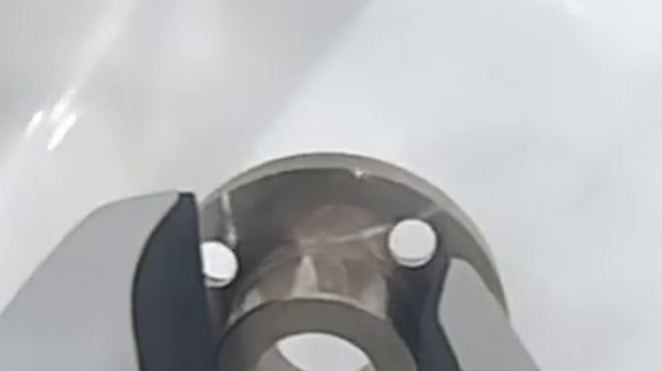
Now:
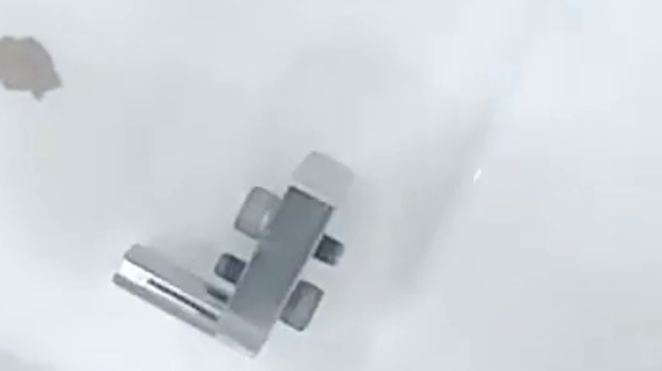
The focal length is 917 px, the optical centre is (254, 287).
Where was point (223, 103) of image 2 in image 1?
hidden
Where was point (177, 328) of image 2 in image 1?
out of view
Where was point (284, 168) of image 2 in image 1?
out of view
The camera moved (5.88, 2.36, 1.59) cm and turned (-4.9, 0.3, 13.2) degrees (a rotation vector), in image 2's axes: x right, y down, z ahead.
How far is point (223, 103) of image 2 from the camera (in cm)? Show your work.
Match in image 1: hidden, so can't triangulate
Estimated depth ≈ 18.3 cm
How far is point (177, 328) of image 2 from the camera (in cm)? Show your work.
Match in image 1: out of view, so can't triangulate
Estimated depth ≈ 20.3 cm
